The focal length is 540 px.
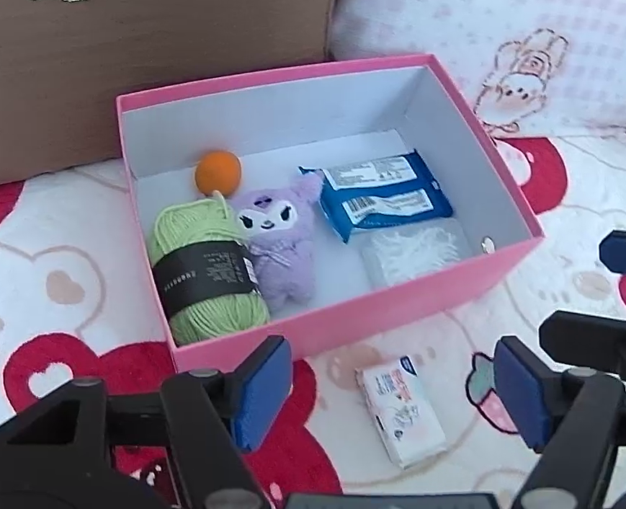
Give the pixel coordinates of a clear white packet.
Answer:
(419, 249)

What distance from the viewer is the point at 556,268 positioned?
0.505 m

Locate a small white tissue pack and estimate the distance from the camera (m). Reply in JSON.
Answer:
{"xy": [400, 414], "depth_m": 0.399}

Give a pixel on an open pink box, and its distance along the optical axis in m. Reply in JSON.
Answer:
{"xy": [382, 302], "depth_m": 0.368}

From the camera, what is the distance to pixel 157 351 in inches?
16.03

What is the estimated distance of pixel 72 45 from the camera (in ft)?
1.188

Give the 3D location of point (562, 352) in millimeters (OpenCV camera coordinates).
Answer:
(78, 32, 156)

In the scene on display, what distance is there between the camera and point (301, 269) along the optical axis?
0.430 meters

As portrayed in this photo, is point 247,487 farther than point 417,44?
No

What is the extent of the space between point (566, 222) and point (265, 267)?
33.4 centimetres

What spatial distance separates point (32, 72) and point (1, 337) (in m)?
0.210

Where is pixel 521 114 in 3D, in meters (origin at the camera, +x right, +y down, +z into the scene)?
(0.233, -0.158, 0.561)

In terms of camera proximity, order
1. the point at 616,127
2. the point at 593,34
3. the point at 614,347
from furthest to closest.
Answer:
the point at 616,127 > the point at 593,34 > the point at 614,347

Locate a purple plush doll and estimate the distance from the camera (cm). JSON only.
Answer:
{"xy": [281, 238], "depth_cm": 43.1}

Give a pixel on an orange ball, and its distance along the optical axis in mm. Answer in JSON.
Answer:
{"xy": [218, 171], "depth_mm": 454}

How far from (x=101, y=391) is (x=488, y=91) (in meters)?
0.521

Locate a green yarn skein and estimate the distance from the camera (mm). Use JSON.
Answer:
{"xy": [207, 273], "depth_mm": 365}

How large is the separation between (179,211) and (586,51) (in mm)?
458

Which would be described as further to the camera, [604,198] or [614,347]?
[604,198]

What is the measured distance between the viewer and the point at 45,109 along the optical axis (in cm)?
39.3

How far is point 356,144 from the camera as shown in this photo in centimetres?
53.6

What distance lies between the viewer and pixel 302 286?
1.402 ft

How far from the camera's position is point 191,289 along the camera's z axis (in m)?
0.360
